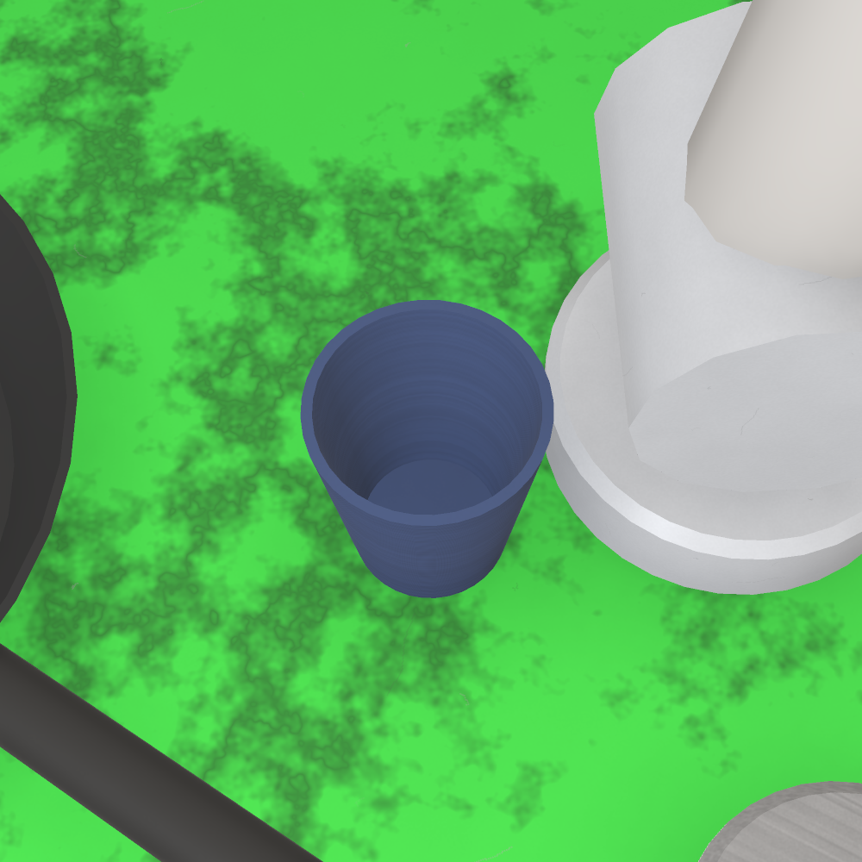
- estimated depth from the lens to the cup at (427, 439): 51.6 cm.
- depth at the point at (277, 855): 41.5 cm.
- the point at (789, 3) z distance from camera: 34.8 cm.
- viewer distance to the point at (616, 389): 50.0 cm.
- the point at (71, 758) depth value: 43.7 cm.
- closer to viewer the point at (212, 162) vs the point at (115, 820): The point at (115, 820).
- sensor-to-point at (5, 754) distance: 49.0 cm.
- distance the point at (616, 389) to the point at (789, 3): 17.0 cm.
